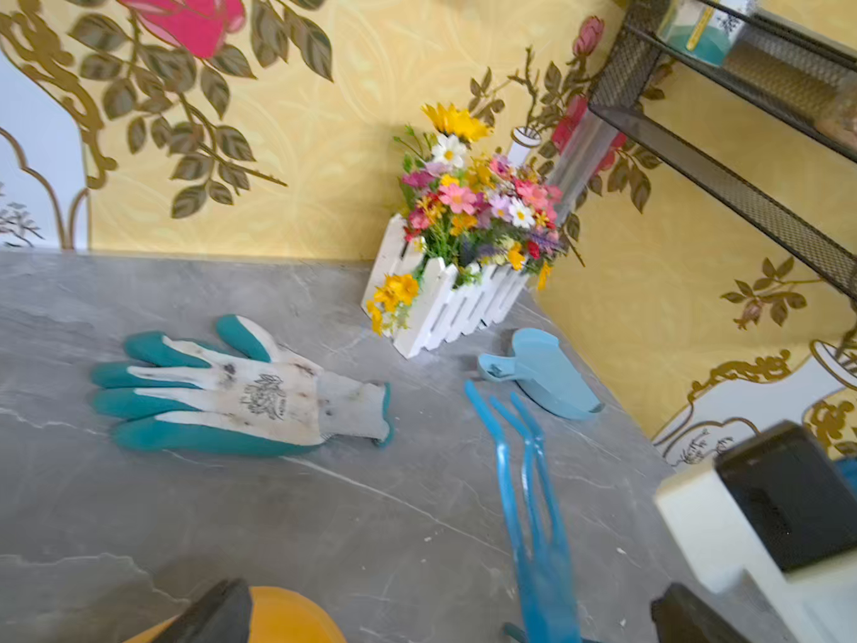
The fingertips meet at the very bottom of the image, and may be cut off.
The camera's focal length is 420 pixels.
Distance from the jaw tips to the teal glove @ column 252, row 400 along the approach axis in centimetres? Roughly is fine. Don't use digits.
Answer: twenty-three centimetres
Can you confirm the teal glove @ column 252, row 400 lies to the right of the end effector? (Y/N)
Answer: N
